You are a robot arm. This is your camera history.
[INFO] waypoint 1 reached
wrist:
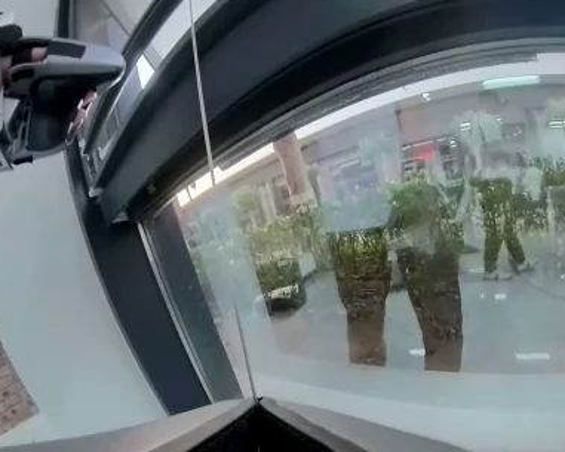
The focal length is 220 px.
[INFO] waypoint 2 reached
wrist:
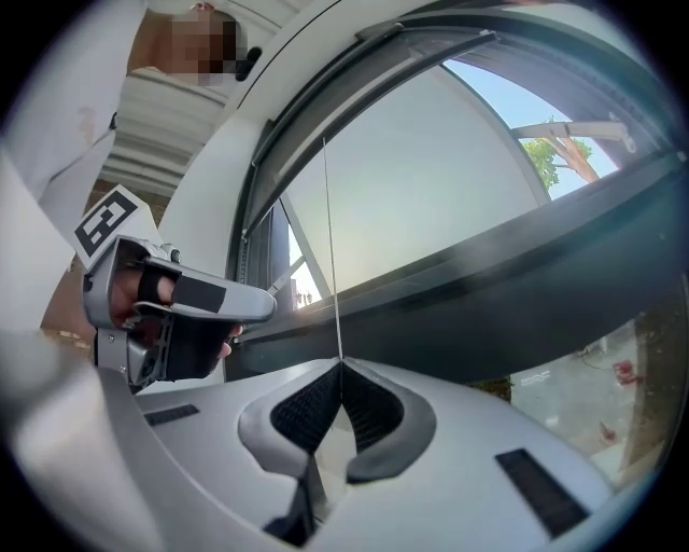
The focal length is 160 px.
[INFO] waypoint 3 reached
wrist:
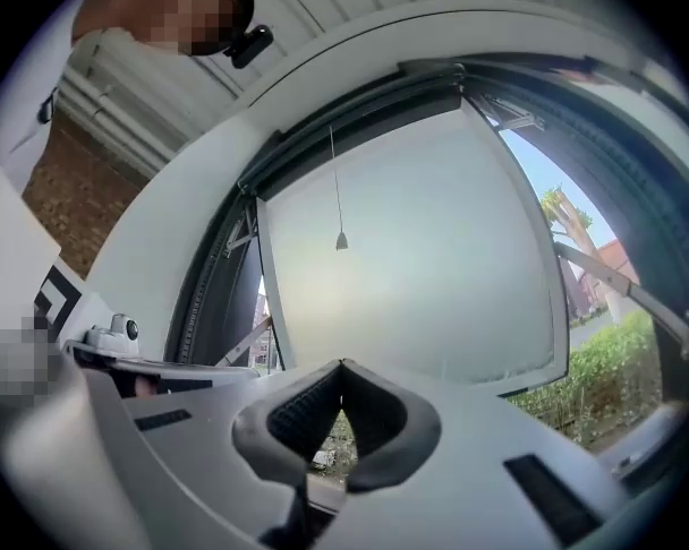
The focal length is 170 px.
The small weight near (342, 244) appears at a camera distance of 47.6 cm.
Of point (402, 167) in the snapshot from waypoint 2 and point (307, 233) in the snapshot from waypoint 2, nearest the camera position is point (402, 167) in the snapshot from waypoint 2.
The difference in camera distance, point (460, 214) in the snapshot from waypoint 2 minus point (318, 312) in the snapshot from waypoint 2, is 19.1 cm.
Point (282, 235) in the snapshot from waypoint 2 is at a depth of 65.6 cm.
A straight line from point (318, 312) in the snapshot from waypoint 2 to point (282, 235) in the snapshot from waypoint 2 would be 57.9 cm long.
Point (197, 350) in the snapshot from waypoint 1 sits 48.3 cm from the camera.
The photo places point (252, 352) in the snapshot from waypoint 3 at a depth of 45.4 cm.
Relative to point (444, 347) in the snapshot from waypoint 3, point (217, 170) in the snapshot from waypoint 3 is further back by 18.5 cm.
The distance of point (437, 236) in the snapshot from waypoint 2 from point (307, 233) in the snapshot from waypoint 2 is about 49.0 cm.
